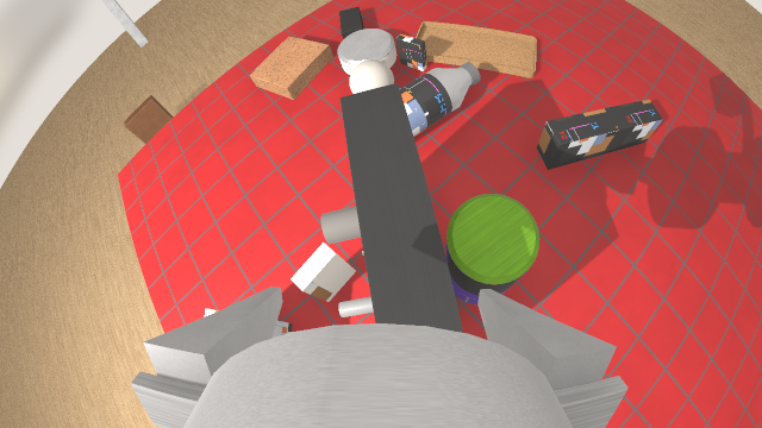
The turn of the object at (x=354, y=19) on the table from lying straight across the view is 82 deg.
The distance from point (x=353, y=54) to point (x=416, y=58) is 0.09 m.
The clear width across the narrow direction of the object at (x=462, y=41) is 0.08 m.
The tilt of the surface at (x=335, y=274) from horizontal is 90 deg.
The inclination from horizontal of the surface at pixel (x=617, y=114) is 0 deg.
